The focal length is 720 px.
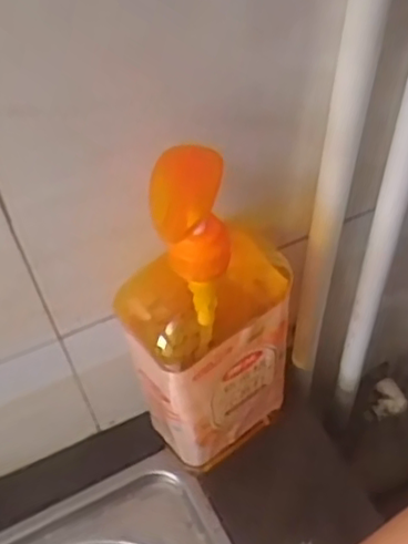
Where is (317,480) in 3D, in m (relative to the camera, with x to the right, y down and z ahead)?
(0.089, 0.164, 0.544)

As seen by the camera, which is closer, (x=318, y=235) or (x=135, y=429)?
(x=318, y=235)

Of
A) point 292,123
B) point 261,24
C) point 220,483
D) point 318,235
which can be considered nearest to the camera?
point 261,24

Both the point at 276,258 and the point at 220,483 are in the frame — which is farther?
the point at 220,483

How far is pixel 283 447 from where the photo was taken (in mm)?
560

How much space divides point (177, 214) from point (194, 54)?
0.240 feet

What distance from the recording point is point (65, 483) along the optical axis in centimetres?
56.3

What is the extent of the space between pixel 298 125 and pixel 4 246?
16.8cm

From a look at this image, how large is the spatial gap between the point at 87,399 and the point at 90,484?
3.25 inches

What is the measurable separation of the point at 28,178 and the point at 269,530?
318mm

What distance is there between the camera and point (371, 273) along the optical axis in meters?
0.515

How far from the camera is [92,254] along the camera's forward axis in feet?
1.367

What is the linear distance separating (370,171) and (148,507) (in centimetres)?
30.5

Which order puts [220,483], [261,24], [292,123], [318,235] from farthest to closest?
1. [220,483]
2. [318,235]
3. [292,123]
4. [261,24]

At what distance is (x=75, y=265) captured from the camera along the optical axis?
1.364 feet

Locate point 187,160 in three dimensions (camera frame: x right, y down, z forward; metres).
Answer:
(-0.007, -0.052, 0.349)

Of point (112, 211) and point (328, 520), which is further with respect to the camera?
point (328, 520)

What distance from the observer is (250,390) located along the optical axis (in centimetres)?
47.6

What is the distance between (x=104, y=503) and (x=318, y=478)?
17.0 cm

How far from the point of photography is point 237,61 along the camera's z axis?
0.359 m

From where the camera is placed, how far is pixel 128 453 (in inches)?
22.28

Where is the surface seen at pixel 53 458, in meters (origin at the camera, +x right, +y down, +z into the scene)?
(-0.118, 0.148, 0.567)

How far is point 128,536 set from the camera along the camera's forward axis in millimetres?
544
